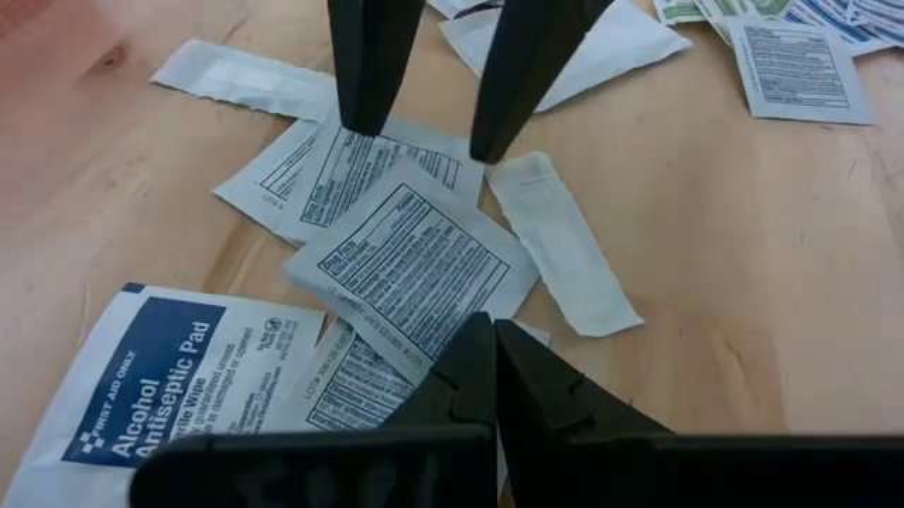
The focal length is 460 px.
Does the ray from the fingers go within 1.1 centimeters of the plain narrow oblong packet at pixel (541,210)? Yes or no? No.
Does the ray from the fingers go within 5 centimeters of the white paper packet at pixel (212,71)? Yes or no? No.
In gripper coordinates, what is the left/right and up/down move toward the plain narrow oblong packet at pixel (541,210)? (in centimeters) Right by 1.5 centimeters, up by 2.3 centimeters.
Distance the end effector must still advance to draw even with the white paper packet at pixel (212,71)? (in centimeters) 6.4 centimeters.
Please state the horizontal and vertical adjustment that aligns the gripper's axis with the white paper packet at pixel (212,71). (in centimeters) Left by 9.0 centimeters, up by 6.2 centimeters.
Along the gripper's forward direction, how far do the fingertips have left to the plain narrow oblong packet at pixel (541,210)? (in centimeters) Approx. 3.3 centimeters.
